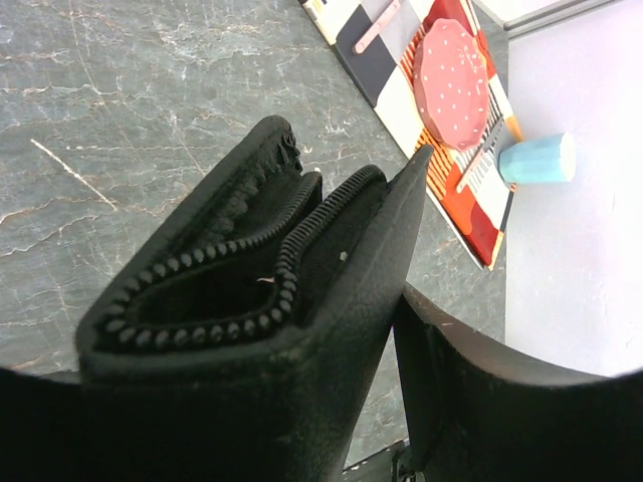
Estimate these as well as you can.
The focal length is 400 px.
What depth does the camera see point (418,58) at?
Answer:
Close to 0.546 metres.
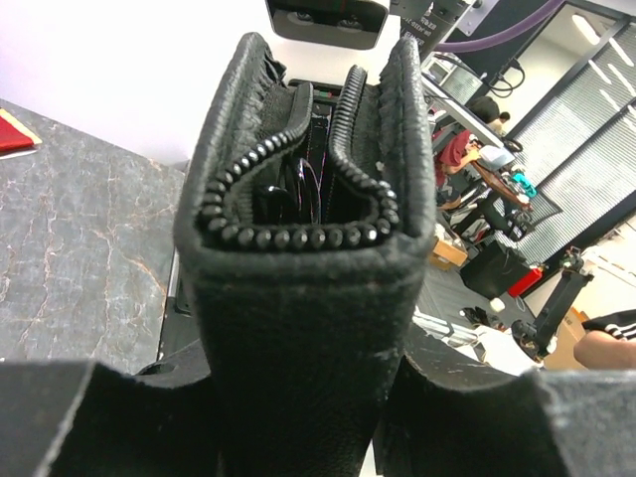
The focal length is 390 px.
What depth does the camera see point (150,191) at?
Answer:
Close to 0.701 metres.
